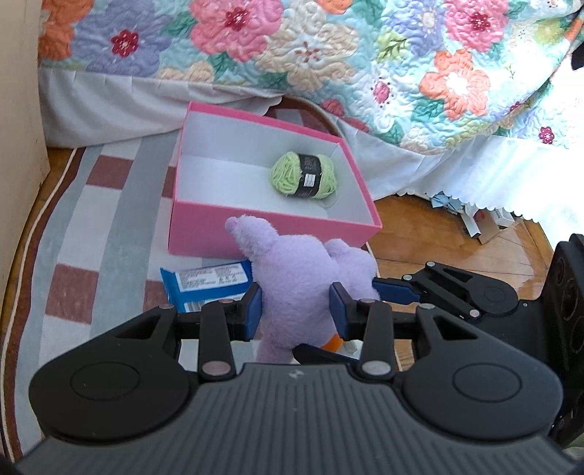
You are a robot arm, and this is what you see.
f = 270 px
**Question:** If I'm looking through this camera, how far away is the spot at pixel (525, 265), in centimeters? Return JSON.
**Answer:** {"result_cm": 107.1}

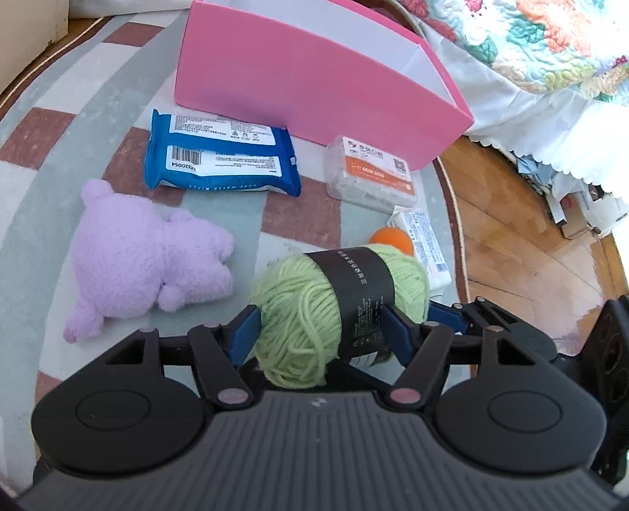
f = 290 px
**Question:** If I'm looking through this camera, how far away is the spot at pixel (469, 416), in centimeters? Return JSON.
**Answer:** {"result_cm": 4.9}

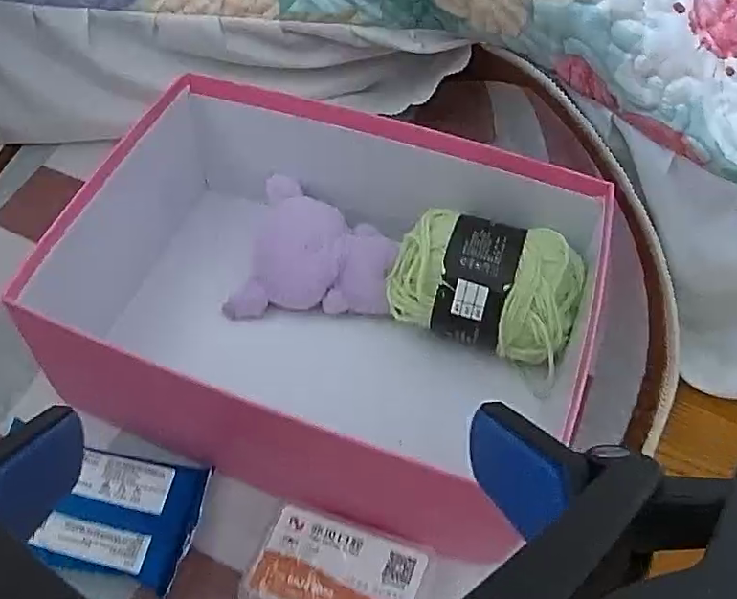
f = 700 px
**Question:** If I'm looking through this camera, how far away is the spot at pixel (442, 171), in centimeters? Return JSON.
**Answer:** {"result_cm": 43.3}

